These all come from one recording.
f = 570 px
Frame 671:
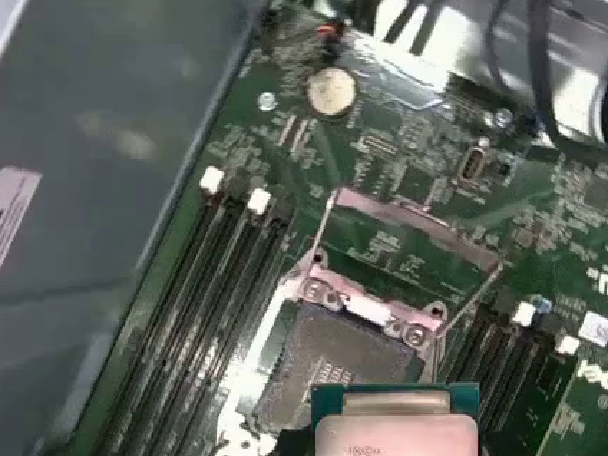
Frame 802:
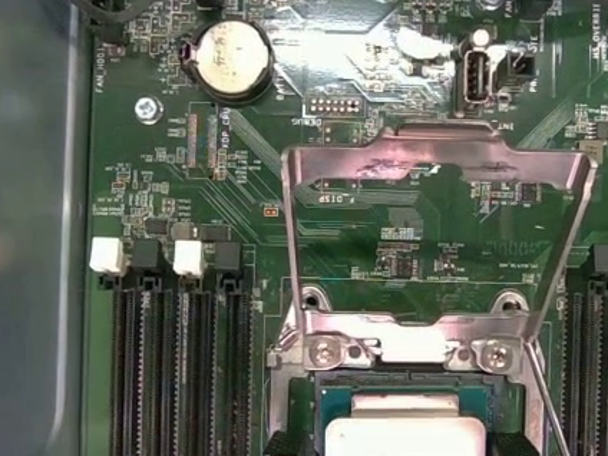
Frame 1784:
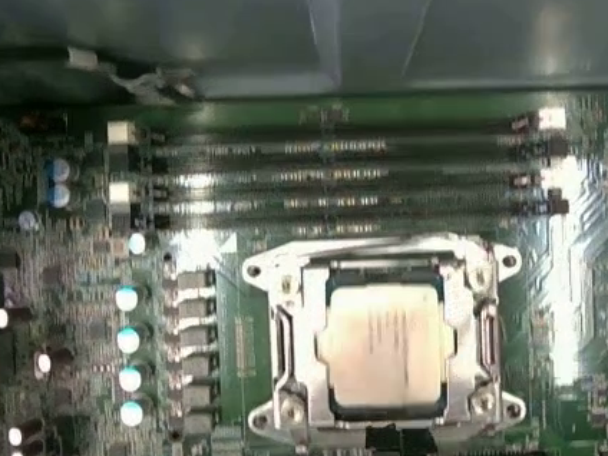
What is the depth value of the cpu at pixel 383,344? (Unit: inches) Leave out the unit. 8.0
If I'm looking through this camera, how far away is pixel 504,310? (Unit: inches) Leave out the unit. 8.2
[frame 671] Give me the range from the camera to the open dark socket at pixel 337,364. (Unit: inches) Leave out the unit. 9.4
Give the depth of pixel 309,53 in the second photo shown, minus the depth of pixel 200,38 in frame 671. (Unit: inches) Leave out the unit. -1.4
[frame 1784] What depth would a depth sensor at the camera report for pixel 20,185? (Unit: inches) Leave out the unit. 8.8
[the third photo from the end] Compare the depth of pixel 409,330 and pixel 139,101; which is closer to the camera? pixel 139,101
